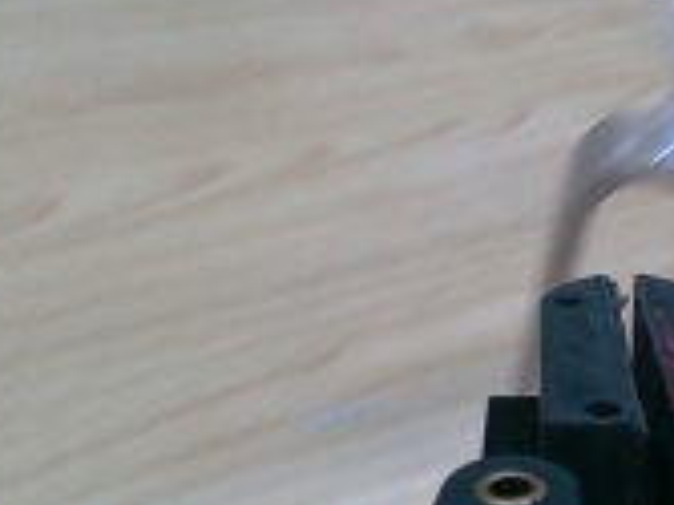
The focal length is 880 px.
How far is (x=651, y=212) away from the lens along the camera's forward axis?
27.9 centimetres

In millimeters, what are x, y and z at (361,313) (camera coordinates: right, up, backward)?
(7, -17, -242)

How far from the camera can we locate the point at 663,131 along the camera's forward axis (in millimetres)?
136

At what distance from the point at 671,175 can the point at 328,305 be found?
0.125m

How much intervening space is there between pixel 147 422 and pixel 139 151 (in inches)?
4.64

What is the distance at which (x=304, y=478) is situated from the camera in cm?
19.8

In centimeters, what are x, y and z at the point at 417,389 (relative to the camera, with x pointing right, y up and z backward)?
(2.0, -3.4, -21.8)

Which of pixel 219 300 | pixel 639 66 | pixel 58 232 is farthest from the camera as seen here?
pixel 639 66

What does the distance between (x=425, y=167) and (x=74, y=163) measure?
0.109 m

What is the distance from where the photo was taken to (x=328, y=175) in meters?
0.295

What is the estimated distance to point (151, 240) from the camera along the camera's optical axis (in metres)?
0.267

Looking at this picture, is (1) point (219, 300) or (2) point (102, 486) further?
(1) point (219, 300)

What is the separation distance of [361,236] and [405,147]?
2.15 inches

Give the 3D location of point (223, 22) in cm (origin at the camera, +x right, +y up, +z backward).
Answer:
(-4.4, 9.5, -38.8)

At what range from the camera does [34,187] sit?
289 mm

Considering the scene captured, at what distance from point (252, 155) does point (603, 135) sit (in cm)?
17.6

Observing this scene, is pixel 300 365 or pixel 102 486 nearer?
pixel 102 486

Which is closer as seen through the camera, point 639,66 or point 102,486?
point 102,486

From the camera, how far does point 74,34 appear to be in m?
0.373

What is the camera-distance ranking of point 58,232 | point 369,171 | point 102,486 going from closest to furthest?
point 102,486 < point 58,232 < point 369,171

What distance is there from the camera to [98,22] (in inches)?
15.07

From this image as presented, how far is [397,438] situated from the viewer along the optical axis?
0.206m

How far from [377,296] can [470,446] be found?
0.193 ft
